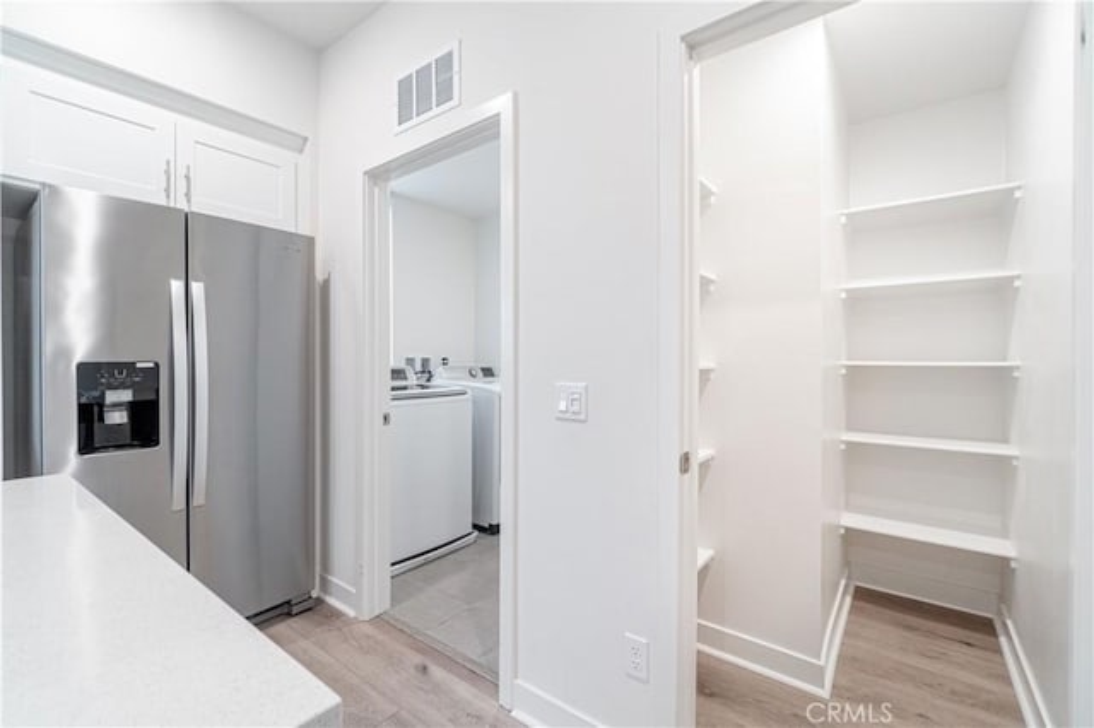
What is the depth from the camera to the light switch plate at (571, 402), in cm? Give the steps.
Opposite edges: (571, 382), (571, 421)
Actual span parallel to the image plane: about 13.0 cm
Apparent span = 421 - 382 = 39 px
Focal length: about 490 px
Depth = focal length * actual span / apparent span = 490 * 13.0 / 39 = 163.3 cm
